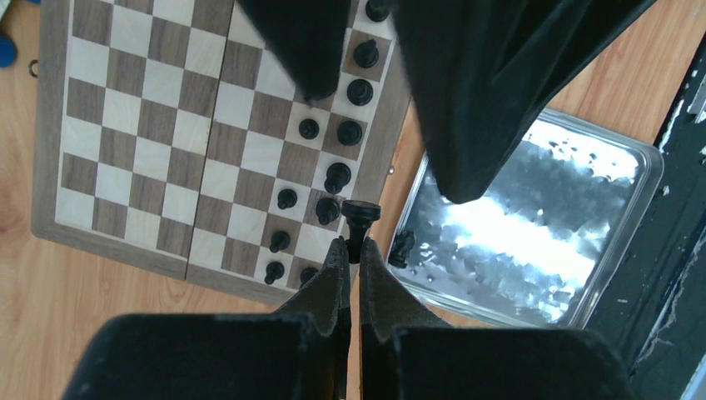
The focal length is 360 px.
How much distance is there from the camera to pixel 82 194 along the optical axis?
30.3cm

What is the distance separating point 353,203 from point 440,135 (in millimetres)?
73

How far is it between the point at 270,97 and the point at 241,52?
39 mm

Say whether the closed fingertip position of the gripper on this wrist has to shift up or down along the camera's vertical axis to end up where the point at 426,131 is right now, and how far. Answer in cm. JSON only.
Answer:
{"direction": "up", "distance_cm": 3.1}

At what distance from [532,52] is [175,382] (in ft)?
0.225

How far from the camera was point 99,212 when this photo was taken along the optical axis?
0.306 meters

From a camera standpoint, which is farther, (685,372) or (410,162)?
(685,372)

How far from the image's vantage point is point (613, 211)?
0.303m

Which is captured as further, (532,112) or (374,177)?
(374,177)

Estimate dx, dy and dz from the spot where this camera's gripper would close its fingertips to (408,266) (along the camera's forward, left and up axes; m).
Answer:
(0.175, -0.045, -0.039)

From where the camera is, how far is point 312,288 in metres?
0.092

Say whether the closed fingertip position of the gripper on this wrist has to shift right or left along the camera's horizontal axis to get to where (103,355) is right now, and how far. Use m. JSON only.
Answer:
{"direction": "left", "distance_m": 0.022}

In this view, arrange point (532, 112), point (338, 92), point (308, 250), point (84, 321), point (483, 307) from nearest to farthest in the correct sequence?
point (532, 112)
point (338, 92)
point (308, 250)
point (483, 307)
point (84, 321)

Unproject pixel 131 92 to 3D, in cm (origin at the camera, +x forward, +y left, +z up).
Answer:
(28.0, 17.9, 8.8)

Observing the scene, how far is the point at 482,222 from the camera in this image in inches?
12.23

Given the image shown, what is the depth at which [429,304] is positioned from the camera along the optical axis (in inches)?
12.98

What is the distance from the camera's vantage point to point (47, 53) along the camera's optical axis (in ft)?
0.909

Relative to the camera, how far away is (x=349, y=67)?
267 mm

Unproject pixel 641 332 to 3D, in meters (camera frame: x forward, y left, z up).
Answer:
(0.331, -0.262, -0.120)

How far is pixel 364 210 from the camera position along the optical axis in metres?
0.133

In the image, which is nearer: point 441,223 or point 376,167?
point 376,167

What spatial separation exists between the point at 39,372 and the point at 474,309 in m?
0.460

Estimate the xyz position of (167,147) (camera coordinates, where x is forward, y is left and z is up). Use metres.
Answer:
(0.289, 0.155, 0.046)

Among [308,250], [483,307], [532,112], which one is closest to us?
[532,112]

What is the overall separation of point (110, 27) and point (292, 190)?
183 millimetres

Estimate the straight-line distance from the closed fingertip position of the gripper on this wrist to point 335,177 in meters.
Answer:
0.116

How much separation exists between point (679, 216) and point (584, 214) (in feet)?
0.268
